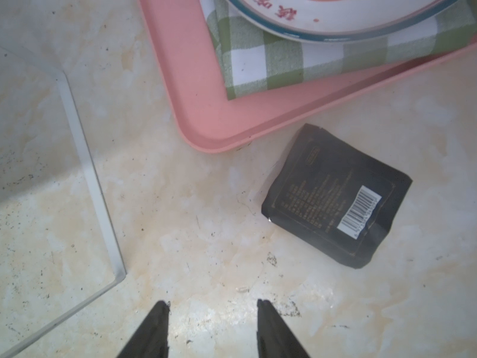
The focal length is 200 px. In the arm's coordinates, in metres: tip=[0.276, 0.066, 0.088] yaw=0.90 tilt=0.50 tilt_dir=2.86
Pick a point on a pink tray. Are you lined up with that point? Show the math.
Pink tray: at (218, 123)
Going straight down, the gripper lands at: (233, 254)
Offset right in the image ≈ -0.013 m
Offset up in the image ≈ 0.103 m
Image right, in the arm's axes = (cos(yaw), sin(yaw)) = (cos(0.90), sin(0.90)) = (0.622, 0.783)
Image up, in the arm's axes = (-sin(yaw), cos(yaw)) = (-0.783, 0.622)
Move = offset right × image right + offset up × image up = -0.013 × (0.622, 0.783) + 0.103 × (-0.783, 0.622) = (-0.089, 0.054) m
Goal = tip + move = (0.276, 0.066) + (-0.089, 0.054) = (0.187, 0.120) m
Distance to move = √((-0.089)² + 0.054²) = 0.104 m
Lined up (within 0.02 m)? 0.104 ≥ 0.02, so no
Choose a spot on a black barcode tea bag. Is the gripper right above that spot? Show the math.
Black barcode tea bag: at (336, 194)
Going straight down, the gripper lands at: (233, 254)
Offset right in the image ≈ 0.077 m
Offset up in the image ≈ 0.049 m
Image right, in the arm's axes = (cos(yaw), sin(yaw)) = (cos(0.90), sin(0.90)) = (0.622, 0.783)
Image up, in the arm's axes = (-sin(yaw), cos(yaw)) = (-0.783, 0.622)
Move = offset right × image right + offset up × image up = 0.077 × (0.622, 0.783) + 0.049 × (-0.783, 0.622) = (0.010, 0.091) m
Goal = tip + move = (0.276, 0.066) + (0.010, 0.091) = (0.286, 0.157) m
Distance to move = √(0.010² + 0.091²) = 0.092 m
Lined up (within 0.02 m)? 0.092 ≥ 0.02, so no
